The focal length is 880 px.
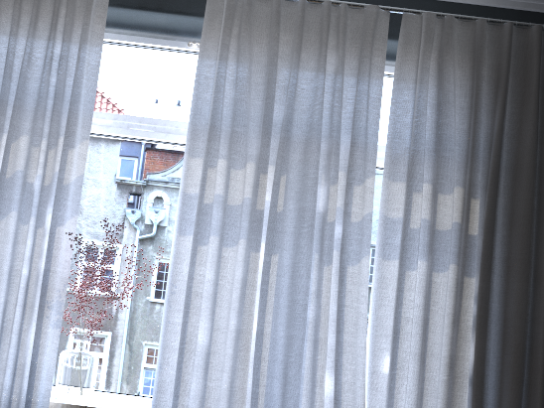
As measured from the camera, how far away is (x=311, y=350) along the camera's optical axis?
3.74 m

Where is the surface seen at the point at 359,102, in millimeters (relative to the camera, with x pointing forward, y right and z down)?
(4008, 385, -445)

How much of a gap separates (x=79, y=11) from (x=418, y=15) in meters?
1.55

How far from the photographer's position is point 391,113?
13.4 feet

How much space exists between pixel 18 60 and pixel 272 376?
182cm

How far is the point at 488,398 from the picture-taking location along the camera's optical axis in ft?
12.3

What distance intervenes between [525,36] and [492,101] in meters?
0.35

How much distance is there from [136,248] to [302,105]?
40.6 inches

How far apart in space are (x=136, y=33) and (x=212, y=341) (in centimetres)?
167

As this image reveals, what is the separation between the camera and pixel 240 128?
393 centimetres

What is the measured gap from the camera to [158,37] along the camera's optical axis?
4443 millimetres

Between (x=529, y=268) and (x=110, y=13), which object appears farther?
(x=110, y=13)

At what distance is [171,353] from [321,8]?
1.71 meters

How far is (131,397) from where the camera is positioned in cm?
400

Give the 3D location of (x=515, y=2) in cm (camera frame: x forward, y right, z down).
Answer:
(442, 115, -95)

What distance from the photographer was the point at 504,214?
13.1ft

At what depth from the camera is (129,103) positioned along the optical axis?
4.37 m

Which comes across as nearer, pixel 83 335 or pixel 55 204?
pixel 55 204

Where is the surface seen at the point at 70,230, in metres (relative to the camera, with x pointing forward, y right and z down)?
(3.81, -0.88, 0.12)

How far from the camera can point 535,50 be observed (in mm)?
4146

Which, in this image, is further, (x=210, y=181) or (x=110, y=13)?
(x=110, y=13)
